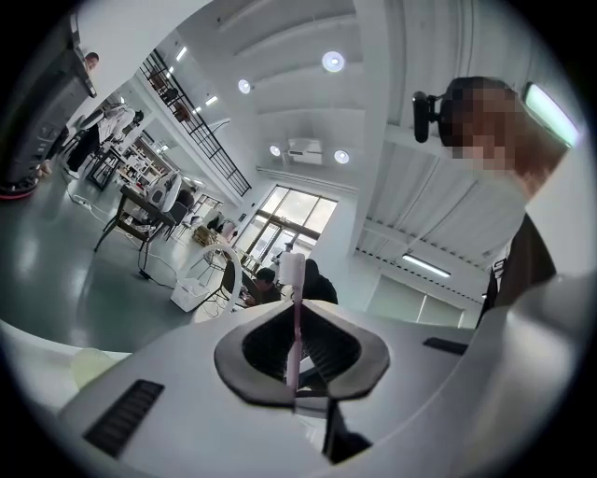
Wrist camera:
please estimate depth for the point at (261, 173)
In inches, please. Depth: 282.3 inches.
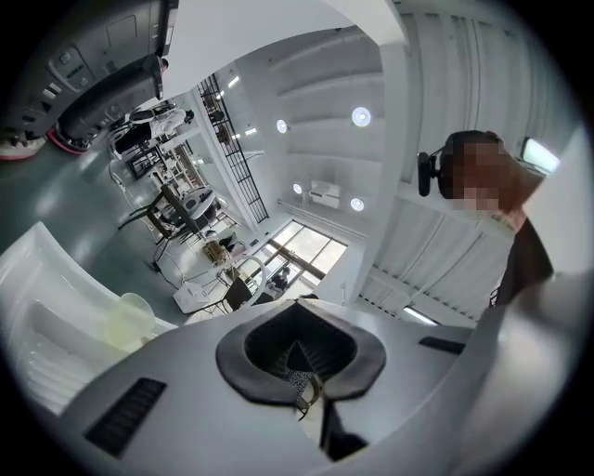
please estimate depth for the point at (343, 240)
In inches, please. Depth: 224.7 inches.
